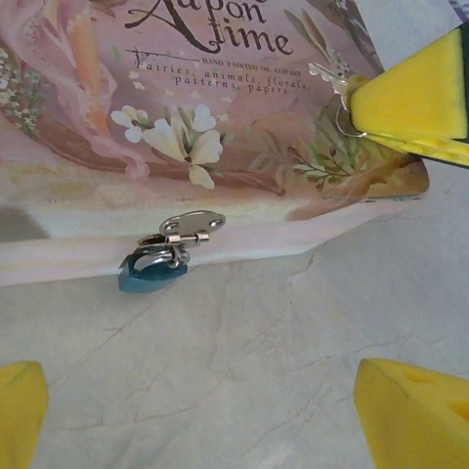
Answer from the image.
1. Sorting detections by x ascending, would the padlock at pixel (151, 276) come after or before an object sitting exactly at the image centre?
before
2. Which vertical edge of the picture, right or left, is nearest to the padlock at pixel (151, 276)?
left
